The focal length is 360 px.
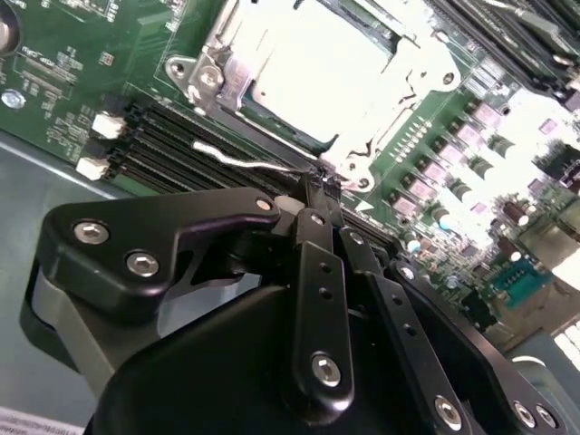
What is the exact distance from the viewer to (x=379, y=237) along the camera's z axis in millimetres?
184

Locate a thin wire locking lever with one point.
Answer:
(235, 162)

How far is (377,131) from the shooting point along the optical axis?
0.499 feet

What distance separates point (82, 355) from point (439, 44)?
0.500ft

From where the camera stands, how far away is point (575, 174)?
16.0 centimetres

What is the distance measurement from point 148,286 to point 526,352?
0.196 metres

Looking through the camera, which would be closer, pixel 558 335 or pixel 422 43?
pixel 422 43

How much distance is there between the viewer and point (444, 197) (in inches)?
6.90

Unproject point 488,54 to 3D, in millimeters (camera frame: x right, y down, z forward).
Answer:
(80, -64, 142)

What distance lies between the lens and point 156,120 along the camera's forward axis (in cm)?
14.8

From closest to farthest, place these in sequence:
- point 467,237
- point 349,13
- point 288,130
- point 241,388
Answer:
1. point 241,388
2. point 349,13
3. point 288,130
4. point 467,237

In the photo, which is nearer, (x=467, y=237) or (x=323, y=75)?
(x=323, y=75)

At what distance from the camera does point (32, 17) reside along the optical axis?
0.132 m

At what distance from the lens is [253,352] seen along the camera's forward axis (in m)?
0.069

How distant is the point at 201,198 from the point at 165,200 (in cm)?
1.1

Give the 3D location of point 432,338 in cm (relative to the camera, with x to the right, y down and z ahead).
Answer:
(4.1, 3.5, 10.0)

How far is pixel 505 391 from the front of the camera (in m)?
0.081

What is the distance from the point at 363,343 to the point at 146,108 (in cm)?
11.9
